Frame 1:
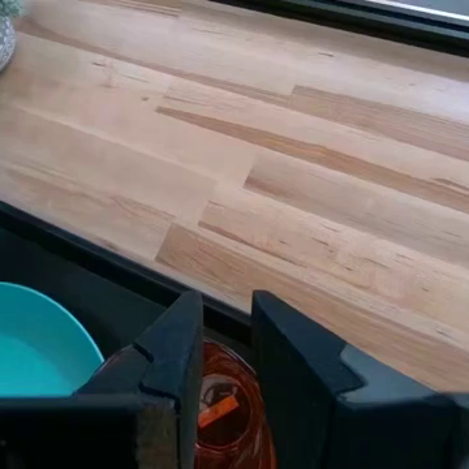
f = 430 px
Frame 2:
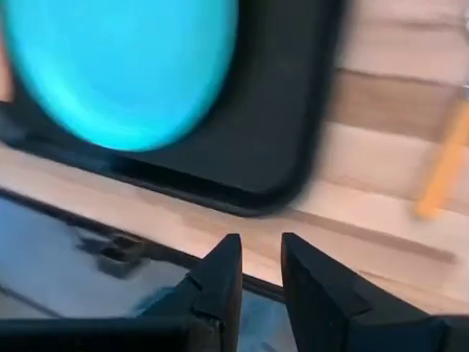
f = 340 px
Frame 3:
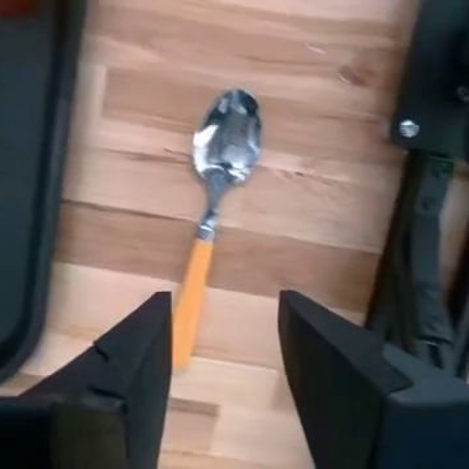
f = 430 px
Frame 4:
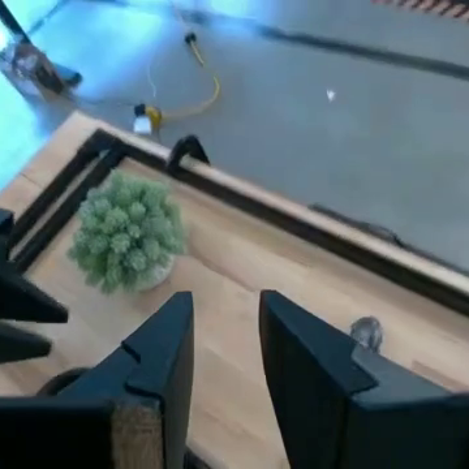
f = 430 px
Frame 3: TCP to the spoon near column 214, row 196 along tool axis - 175mm
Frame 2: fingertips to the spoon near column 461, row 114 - right: 157mm / up: 20mm / forward: 155mm
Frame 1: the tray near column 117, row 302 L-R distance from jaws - left: 73mm
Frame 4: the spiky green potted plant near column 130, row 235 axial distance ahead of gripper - 364mm
